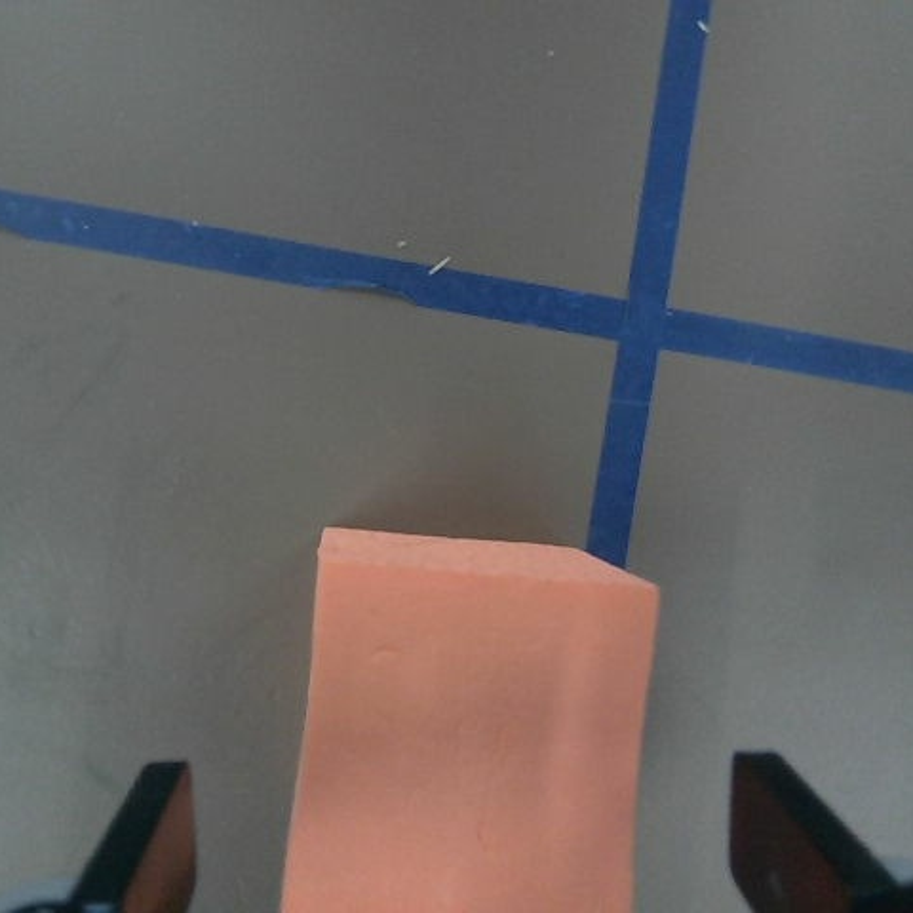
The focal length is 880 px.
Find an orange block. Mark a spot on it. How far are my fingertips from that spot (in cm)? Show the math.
Where the fingertips would meet: pixel (455, 777), depth: about 16.0 cm
Orange block: pixel (468, 775), depth: about 14.7 cm
Ahead = object depth - fingertip depth = 14.7 - 16.0 = -1.3 cm
Right of the fingertips: about 0.1 cm
Down from the fingertips: about -0.5 cm
Distance = sqrt(ahead^2 + right^2 + down^2) = sqrt((-1.3)^2 + 0.1^2 + (-0.5)^2) = 1.4 cm
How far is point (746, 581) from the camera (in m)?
0.208
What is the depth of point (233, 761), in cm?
20.3
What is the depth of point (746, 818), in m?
0.140
